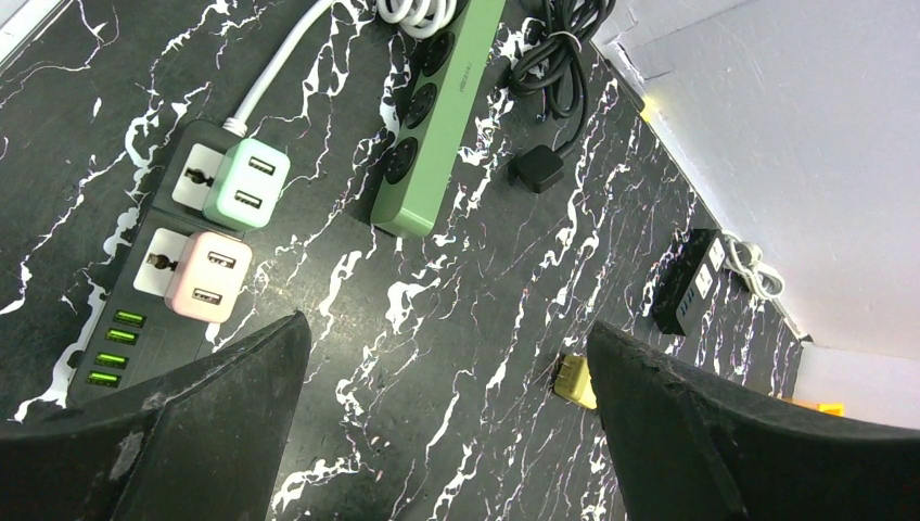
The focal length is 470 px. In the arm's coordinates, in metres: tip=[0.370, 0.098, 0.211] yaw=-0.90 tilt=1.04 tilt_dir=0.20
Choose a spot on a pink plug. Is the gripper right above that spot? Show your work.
Pink plug: pixel (208, 277)
Where the gripper would land: (264, 291)
Error right in the image ≈ -0.046 m
Error up in the image ≈ 0.011 m
Image right, in the arm's axes = (cos(yaw), sin(yaw)) = (cos(-0.90), sin(-0.90)) = (0.622, -0.783)
Image up, in the arm's axes = (-sin(yaw), cos(yaw)) = (0.783, 0.622)
Move = error right × image right + error up × image up = -0.046 × (0.622, -0.783) + 0.011 × (0.783, 0.622) = (-0.020, 0.043) m
Goal = tip + move = (0.370, 0.098) + (-0.020, 0.043) = (0.350, 0.141) m
Distance to move = √((-0.020)² + 0.043²) = 0.047 m
Lined up (within 0.02 m)? 0.047 ≥ 0.02, so no
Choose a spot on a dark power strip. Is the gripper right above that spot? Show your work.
Dark power strip: pixel (119, 337)
Where the gripper would land: (264, 291)
Error right in the image ≈ -0.078 m
Error up in the image ≈ -0.020 m
Image right, in the arm's axes = (cos(yaw), sin(yaw)) = (cos(-0.90), sin(-0.90)) = (0.622, -0.783)
Image up, in the arm's axes = (-sin(yaw), cos(yaw)) = (0.783, 0.622)
Move = error right × image right + error up × image up = -0.078 × (0.622, -0.783) + (-0.020) × (0.783, 0.622) = (-0.064, 0.049) m
Goal = tip + move = (0.370, 0.098) + (-0.064, 0.049) = (0.306, 0.147) m
Distance to move = √((-0.064)² + 0.049²) = 0.081 m
Lined up (within 0.02 m)? 0.081 ≥ 0.02, so no
